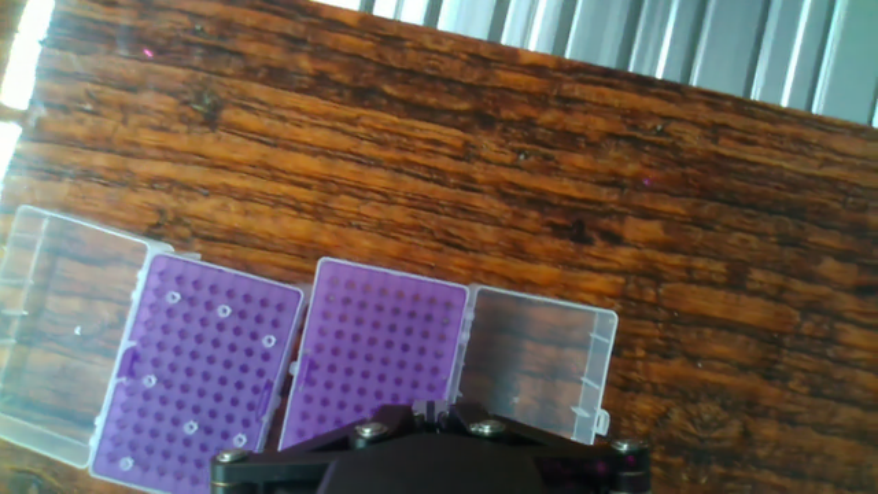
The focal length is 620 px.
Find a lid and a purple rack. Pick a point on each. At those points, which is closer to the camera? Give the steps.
Lid: at (74, 261), depth ~ 36.9 cm
Purple rack: at (386, 314), depth ~ 32.9 cm
Comparison: 32.9 < 36.9
Answer: purple rack
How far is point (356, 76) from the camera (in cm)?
37.5
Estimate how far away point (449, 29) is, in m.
0.38
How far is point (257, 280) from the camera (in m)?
0.33
